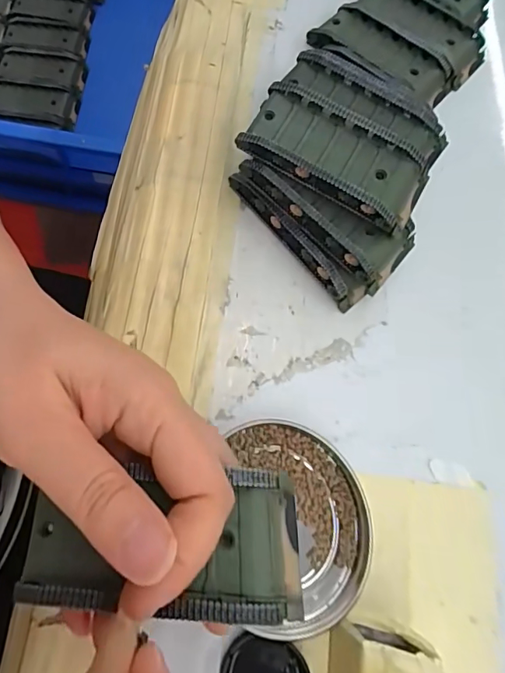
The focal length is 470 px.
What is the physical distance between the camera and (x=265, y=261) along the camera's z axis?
270 millimetres

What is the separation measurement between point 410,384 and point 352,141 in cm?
13.1

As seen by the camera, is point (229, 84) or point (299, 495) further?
point (229, 84)

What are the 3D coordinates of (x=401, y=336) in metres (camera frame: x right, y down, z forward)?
(0.078, -0.005, 0.278)

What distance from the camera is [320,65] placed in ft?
0.836

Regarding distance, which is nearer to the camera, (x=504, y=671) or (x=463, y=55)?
(x=504, y=671)

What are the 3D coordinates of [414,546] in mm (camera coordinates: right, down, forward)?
(69, 87, 259)

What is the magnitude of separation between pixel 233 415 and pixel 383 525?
81 millimetres

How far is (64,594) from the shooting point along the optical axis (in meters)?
0.174

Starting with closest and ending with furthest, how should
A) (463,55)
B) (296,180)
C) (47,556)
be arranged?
1. (47,556)
2. (296,180)
3. (463,55)

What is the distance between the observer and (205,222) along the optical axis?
261mm

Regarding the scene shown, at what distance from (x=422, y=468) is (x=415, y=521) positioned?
2.3 centimetres

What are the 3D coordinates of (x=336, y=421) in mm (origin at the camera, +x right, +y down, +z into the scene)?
(39, 37, 262)

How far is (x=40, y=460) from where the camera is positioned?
15.2 cm

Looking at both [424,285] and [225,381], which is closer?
[225,381]

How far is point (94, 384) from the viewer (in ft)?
0.542

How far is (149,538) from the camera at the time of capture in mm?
149

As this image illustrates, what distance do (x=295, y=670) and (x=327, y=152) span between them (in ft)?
0.752

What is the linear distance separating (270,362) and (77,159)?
0.939 feet

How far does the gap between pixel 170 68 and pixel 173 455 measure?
24.6 cm

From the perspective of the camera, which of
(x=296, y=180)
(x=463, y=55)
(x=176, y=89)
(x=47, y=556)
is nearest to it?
(x=47, y=556)

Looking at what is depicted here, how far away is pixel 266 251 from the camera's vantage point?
0.890ft

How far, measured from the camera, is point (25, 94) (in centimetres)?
42.2
